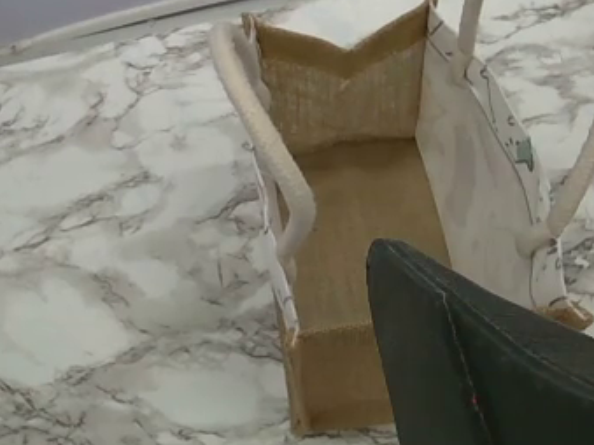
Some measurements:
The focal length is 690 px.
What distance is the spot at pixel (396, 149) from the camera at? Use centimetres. Depth: 54.4 centimetres.
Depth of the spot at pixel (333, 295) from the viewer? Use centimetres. About 49.6 centimetres.
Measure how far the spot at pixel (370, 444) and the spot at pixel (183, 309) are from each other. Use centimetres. About 15.7 centimetres, straight-line.
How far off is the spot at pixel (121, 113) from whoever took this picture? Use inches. About 23.5 inches from the camera.
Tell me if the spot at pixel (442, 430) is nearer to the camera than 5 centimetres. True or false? False.
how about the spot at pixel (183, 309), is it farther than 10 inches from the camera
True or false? True.
